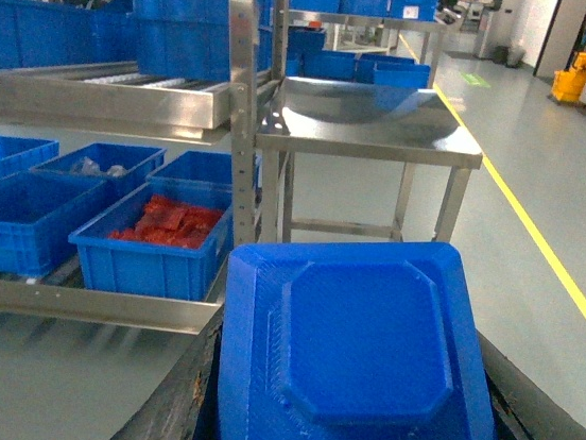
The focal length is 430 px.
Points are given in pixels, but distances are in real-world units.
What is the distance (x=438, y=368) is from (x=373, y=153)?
986 mm

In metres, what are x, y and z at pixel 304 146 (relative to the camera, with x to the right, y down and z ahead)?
(0.027, -0.176, 1.028)

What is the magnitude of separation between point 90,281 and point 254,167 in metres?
0.531

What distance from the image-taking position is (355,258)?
0.232 feet

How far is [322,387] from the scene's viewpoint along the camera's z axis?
6.2 cm

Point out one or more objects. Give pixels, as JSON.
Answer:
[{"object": "bin", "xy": [161, 242]}]

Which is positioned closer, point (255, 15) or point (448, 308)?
point (448, 308)

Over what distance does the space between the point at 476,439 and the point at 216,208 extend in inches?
57.83

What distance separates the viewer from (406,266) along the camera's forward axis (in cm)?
7.1

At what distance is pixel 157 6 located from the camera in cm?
124.0

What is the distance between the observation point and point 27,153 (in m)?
1.789

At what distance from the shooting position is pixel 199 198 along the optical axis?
150.6 cm

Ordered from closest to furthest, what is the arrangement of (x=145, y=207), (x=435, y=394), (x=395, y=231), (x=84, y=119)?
(x=435, y=394)
(x=84, y=119)
(x=145, y=207)
(x=395, y=231)

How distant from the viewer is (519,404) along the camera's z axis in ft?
0.209

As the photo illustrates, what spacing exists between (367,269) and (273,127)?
1.042 m

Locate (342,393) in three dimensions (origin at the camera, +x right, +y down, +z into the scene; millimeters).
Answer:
(7, 25, 62)

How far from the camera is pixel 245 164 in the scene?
1035 mm

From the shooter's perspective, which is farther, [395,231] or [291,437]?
[395,231]
